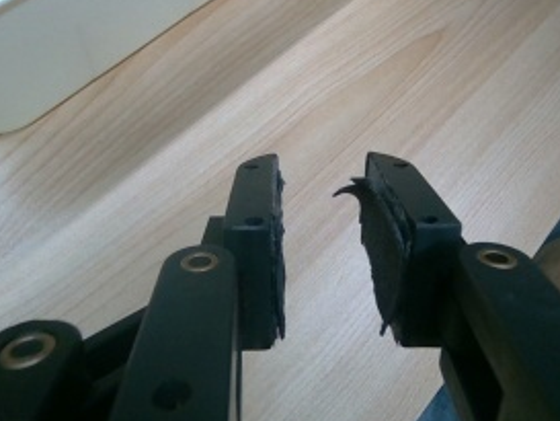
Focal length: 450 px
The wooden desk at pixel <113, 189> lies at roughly 20 cm from the camera.
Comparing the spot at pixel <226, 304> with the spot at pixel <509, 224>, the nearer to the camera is the spot at pixel <226, 304>.
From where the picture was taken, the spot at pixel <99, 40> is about 18 cm away.
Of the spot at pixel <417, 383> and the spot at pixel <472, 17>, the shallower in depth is the spot at pixel <417, 383>.
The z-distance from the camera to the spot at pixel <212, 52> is 22 cm.
